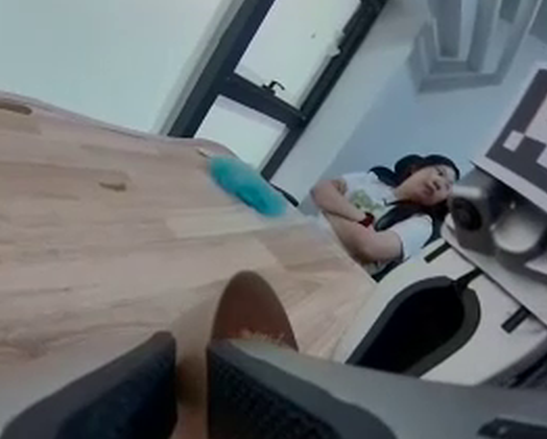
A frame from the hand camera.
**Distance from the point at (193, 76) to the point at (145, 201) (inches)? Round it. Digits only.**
32

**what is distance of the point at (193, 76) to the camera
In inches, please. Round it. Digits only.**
42

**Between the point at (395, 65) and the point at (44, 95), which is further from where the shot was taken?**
point at (395, 65)

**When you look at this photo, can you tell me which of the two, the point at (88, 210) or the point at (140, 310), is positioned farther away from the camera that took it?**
point at (88, 210)

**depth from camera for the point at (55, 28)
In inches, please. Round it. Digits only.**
23

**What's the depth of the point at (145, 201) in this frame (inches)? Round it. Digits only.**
16

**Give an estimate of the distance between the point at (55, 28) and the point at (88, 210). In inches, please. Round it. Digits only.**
25

